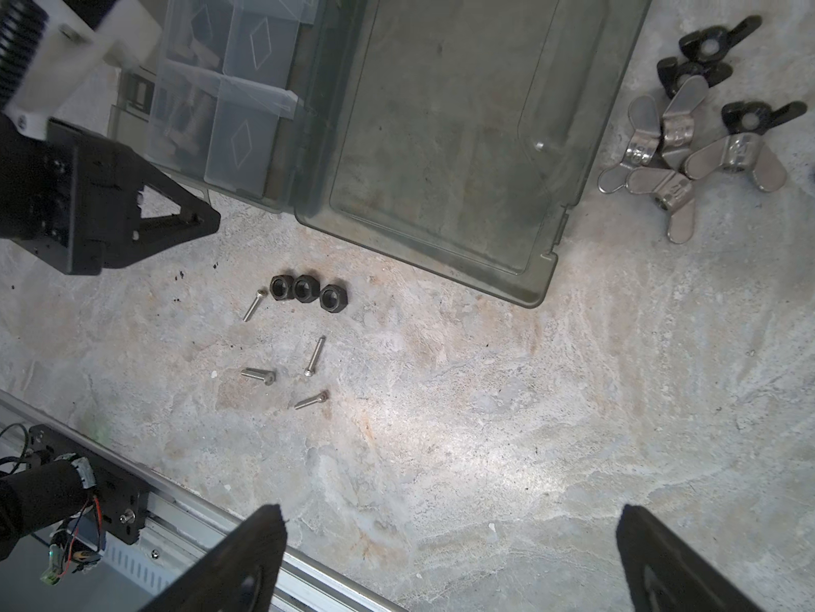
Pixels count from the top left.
- Which side is the black hex nut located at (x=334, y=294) on compared to the lid in the image, right or left?
- Left
- which way does the lid move in the image to get to the thin silver screw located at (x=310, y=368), up or down?
- Down
- Is the lid down or up from the black hex nut, going by the image?
- Up
- Toward which side of the frame must the lid be moved to get to the thin silver screw? Say left or right.
- Left
